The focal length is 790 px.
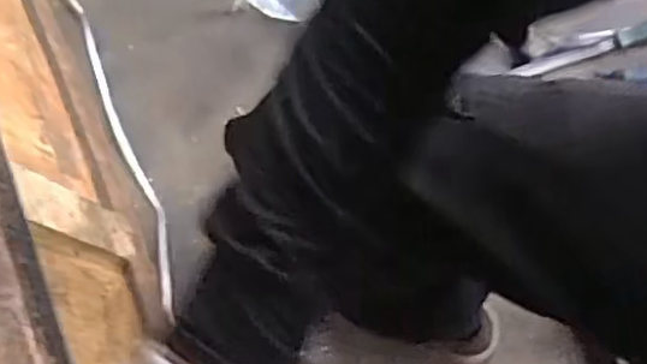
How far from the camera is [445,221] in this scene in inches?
20.52

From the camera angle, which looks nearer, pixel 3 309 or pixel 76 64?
pixel 3 309

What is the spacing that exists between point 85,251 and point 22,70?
0.231 m

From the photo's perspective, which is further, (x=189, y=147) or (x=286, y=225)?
(x=189, y=147)

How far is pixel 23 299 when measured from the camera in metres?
0.498

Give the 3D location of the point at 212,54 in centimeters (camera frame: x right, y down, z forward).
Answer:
(-14.5, -16.7, 103.6)

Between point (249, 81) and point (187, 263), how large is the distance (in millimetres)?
247

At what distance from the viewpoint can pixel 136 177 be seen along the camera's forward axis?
1042mm

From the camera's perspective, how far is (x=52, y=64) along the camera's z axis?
101.3 cm

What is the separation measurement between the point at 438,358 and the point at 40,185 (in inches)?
18.42

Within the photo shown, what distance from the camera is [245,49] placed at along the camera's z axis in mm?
1039

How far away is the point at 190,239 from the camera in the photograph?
1010 mm

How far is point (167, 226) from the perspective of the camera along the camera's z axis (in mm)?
1008

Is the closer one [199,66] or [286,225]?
[286,225]

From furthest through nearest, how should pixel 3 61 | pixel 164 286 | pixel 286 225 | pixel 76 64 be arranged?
pixel 76 64 > pixel 164 286 > pixel 3 61 > pixel 286 225

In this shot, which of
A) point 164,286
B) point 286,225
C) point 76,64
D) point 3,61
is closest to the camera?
point 286,225

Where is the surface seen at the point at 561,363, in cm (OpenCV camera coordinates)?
(26.1, 20.0, 87.0)

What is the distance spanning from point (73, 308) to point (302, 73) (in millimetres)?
514

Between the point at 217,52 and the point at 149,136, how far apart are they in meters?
0.144

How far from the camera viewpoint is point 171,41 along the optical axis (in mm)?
1020

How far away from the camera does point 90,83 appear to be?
1.087 m

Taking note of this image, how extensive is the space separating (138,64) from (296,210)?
68.8 centimetres

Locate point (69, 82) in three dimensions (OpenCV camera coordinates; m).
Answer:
(-0.329, -0.130, 1.033)
